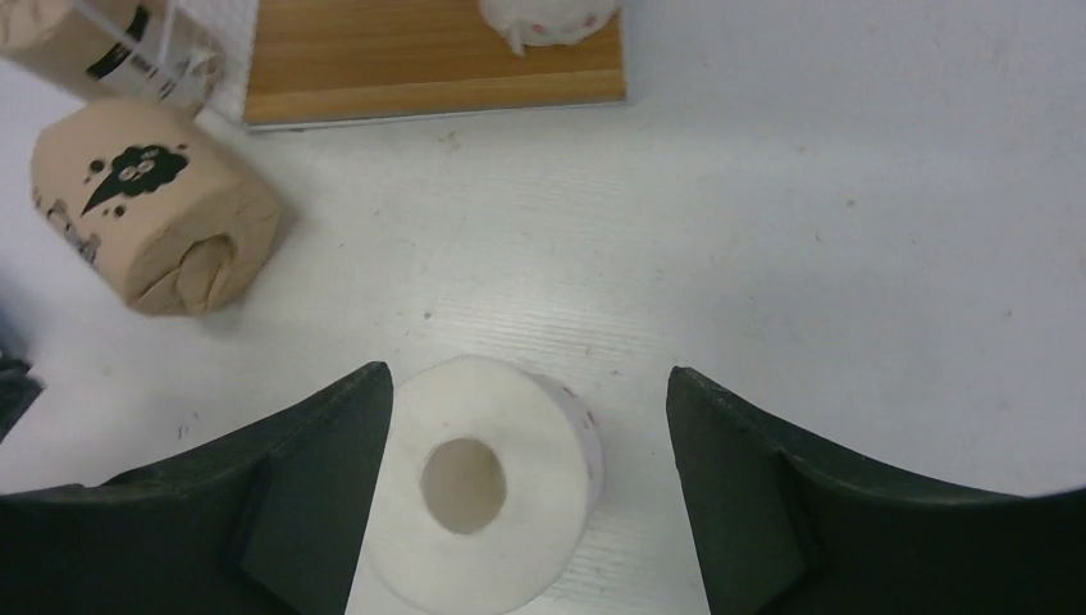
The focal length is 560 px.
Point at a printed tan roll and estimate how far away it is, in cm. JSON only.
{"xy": [153, 199], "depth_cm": 32.2}
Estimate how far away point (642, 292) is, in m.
0.356
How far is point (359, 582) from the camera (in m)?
0.354
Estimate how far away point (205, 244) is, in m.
0.357
